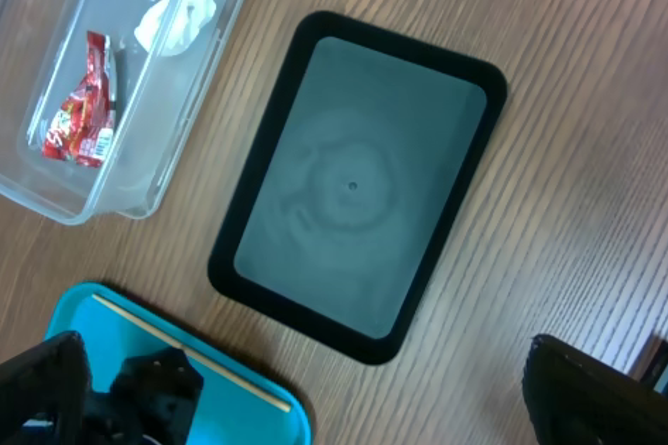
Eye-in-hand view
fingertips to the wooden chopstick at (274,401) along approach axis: 24.6 cm
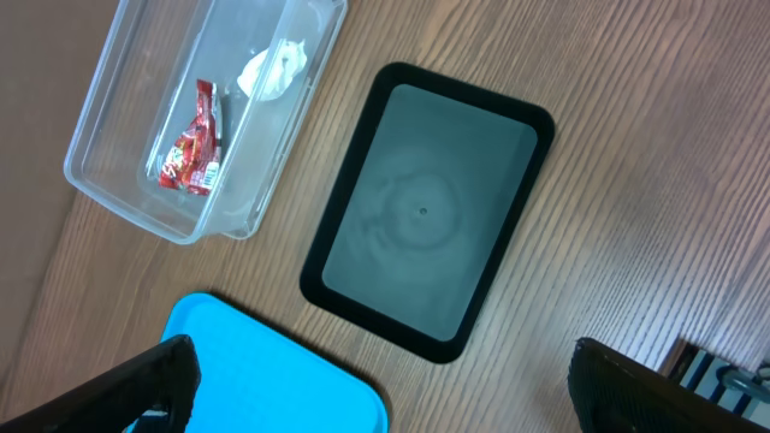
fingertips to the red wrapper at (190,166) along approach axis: 36.5 cm
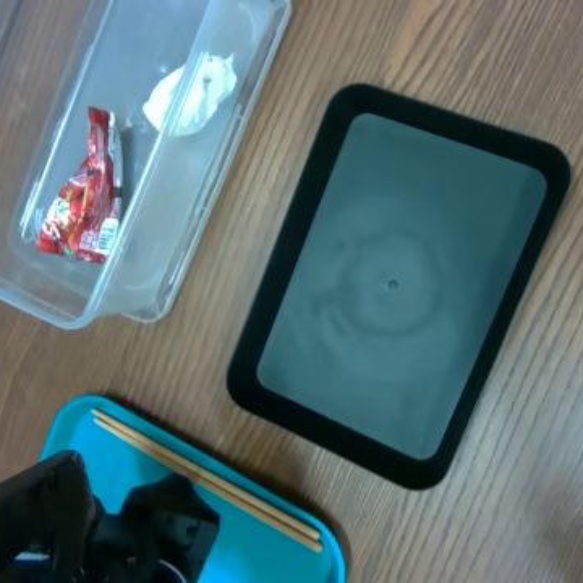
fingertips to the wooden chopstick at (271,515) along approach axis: 25.7 cm
